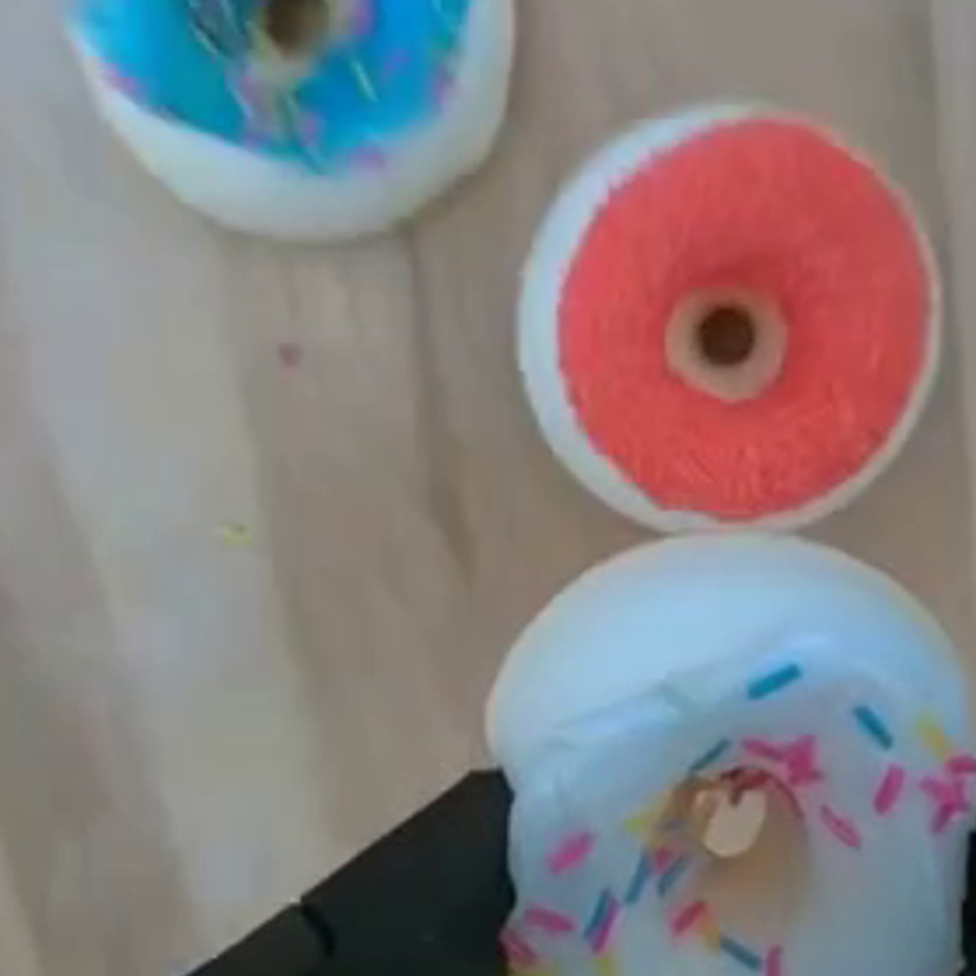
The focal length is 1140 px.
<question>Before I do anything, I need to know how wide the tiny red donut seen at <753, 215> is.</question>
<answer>I'd estimate 4.5 cm.</answer>
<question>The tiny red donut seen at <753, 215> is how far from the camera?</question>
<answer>12.5 cm or so.</answer>
